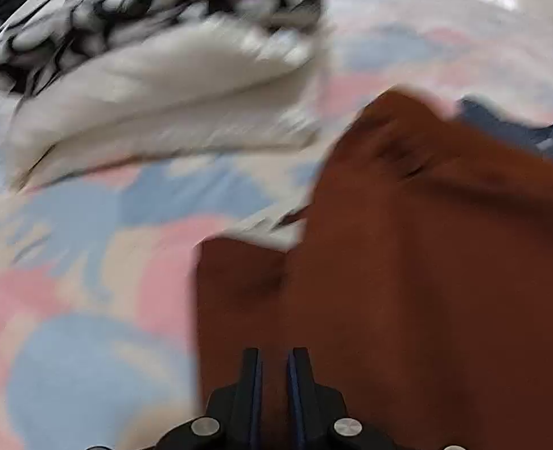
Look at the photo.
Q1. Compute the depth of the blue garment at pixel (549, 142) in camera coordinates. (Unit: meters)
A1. Close to 0.235 meters.

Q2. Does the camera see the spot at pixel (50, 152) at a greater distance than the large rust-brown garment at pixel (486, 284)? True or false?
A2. True.

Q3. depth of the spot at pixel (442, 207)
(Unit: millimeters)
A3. Approximately 164 millimeters.

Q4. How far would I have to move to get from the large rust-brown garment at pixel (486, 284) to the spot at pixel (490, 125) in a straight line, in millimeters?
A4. That's roughly 176 millimeters.

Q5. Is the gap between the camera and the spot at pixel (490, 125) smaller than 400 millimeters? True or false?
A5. True.

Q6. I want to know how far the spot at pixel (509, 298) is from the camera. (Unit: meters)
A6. Its depth is about 0.129 meters.

